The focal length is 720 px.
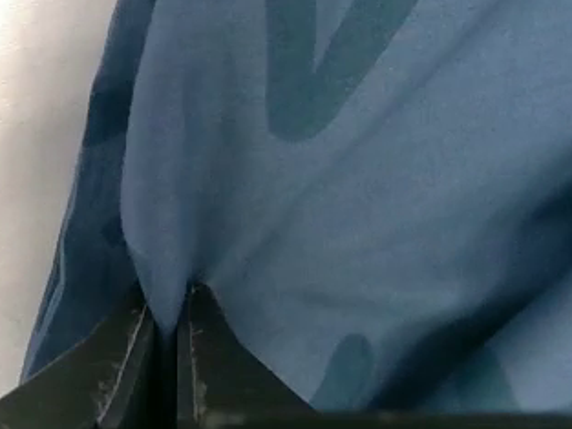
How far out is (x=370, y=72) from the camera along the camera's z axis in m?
0.142

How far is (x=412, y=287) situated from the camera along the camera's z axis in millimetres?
169

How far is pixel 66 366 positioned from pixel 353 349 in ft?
0.294

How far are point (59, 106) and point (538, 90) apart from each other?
0.100m

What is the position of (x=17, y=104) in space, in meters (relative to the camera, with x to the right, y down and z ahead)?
(-0.048, -0.019, 0.122)

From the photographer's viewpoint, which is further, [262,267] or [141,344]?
[262,267]

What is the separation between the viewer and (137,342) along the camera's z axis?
0.104 m

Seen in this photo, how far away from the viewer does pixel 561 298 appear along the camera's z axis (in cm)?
18.2

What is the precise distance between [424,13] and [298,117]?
3.1cm

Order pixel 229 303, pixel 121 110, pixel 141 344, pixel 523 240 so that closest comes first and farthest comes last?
pixel 141 344, pixel 121 110, pixel 229 303, pixel 523 240

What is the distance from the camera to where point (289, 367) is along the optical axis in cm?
16.4

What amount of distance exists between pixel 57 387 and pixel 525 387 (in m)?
0.133

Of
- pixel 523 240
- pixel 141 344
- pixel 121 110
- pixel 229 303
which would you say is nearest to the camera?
pixel 141 344

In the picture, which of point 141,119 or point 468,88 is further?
point 468,88

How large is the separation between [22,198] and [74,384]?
5.2 centimetres

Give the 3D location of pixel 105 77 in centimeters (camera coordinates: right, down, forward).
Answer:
(-3.2, -2.4, 12.5)

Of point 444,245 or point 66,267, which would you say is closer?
point 66,267

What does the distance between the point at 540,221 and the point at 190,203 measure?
8.9 cm

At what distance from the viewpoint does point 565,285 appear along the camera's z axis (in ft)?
0.599

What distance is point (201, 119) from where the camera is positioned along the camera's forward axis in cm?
13.2

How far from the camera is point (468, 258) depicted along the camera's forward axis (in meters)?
0.172

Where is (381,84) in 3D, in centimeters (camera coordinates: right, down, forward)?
(1.8, -2.6, 14.4)

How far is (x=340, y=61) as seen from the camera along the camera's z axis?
139 millimetres
